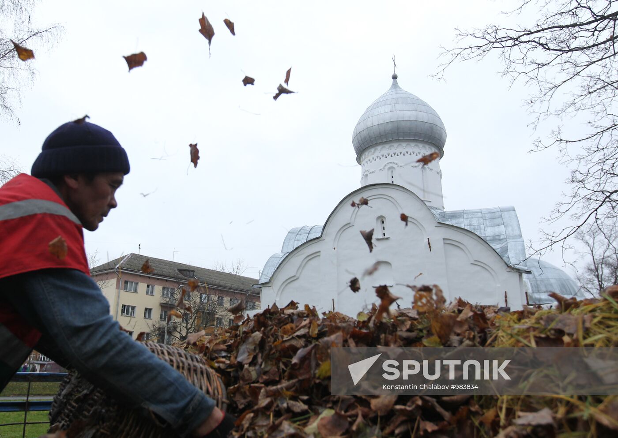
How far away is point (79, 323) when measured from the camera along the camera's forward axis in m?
1.47

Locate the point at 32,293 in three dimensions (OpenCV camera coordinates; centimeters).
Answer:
(-90, 25, 148)

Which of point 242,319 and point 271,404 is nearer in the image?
point 271,404

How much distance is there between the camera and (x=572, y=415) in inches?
49.4

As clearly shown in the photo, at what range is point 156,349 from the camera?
1892 millimetres

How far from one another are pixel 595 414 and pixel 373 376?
0.80 meters

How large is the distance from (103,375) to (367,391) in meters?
0.95

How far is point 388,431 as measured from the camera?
1615 mm

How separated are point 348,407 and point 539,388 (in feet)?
2.24

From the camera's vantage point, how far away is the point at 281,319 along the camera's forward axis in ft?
8.27

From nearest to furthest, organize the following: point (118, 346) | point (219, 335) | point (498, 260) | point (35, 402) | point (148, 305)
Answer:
point (118, 346), point (219, 335), point (35, 402), point (498, 260), point (148, 305)

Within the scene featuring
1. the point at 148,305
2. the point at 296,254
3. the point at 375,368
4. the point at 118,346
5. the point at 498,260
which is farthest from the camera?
the point at 148,305

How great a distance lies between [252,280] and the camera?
51438mm

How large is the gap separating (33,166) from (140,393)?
3.36ft

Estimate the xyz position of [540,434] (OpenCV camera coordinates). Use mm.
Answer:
(652, 606, 1271)

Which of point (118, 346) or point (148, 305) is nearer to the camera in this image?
point (118, 346)

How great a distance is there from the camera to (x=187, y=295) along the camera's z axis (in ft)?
103

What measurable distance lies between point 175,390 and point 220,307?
35.9 meters

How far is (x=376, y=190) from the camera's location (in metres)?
17.7

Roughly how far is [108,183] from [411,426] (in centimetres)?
154

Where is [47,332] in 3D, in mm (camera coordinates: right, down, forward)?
(-909, 394, 1569)

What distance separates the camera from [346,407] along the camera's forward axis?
1733mm

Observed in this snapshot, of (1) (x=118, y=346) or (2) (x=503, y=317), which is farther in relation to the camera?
(2) (x=503, y=317)
